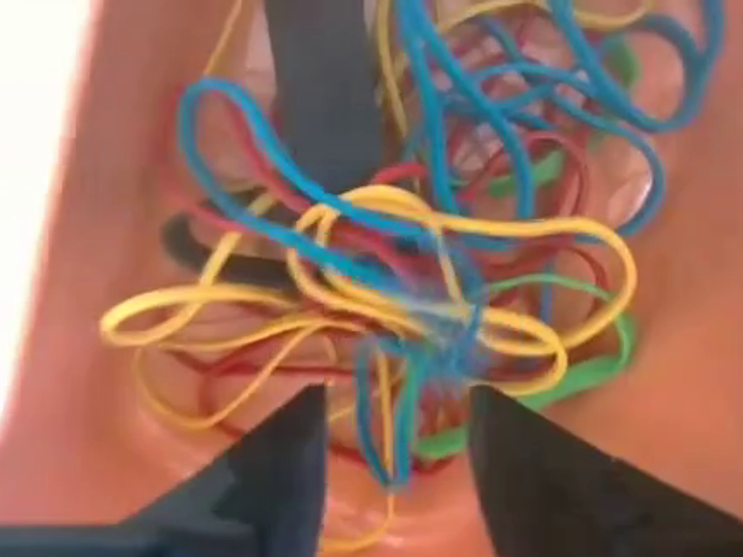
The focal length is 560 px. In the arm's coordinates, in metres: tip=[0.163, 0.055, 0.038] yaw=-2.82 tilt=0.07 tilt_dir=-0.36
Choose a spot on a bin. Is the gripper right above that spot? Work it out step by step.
Bin: at (733, 328)
Where the gripper would land: (402, 348)
Gap right in the image ≈ 0.067 m
Gap up in the image ≈ 0.012 m
Image right, in the arm's axes = (cos(yaw), sin(yaw)) = (cos(-2.82), sin(-2.82)) = (-0.949, -0.316)
Image up, in the arm's axes = (-sin(yaw), cos(yaw)) = (0.316, -0.949)
Move = gap right * image right + gap up * image up = 0.067 * (-0.949, -0.316) + 0.012 * (0.316, -0.949) = (-0.060, -0.033) m
New position = tip + move = (0.163, 0.055) + (-0.060, -0.033) = (0.103, 0.022) m
Length of the move = sqrt((-0.060)^2 + (-0.033)^2) = 0.068 m
Lined up (within 0.02 m)? 0.068 >= 0.02, so no
